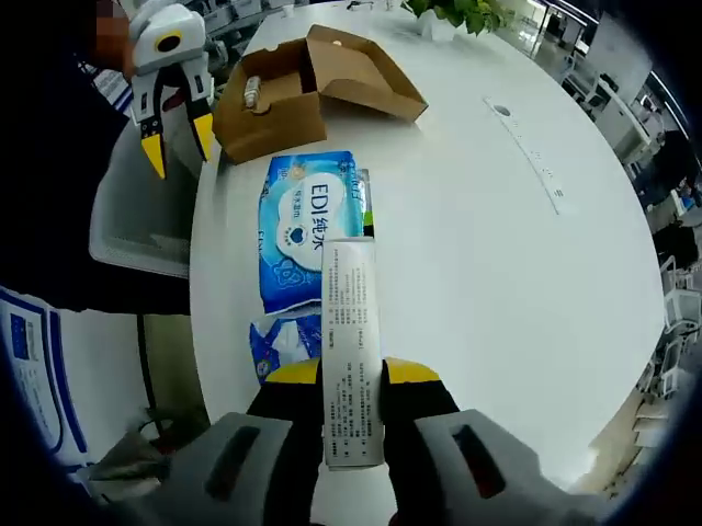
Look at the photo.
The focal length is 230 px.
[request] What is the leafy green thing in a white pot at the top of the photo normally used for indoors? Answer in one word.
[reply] Decoration
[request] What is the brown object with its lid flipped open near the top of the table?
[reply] It is an open cardboard box.
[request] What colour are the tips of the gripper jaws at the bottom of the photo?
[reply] The tips of the gripper jaws are yellow and black.
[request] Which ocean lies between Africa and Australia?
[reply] The Indian Ocean lies between Africa and Australia.
[request] Distance of the point at [386, 170] from the lens (m)? Leave out the unit.
[reply] 0.29
[request] What's the camera depth reading for the point at [279, 342] (m)? Leave out the unit.
[reply] 0.17
[request] At what distance from the camera does the point at [395, 350] appear (m)? Leave out the unit.
[reply] 0.23
[request] how much further back is the white table at pixel [494, 252] compared to the long white printed carton at pixel [353, 351]
Use m. Leave out the unit.
[reply] 0.15
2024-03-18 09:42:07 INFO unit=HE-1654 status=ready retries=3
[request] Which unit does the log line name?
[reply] HE-1654
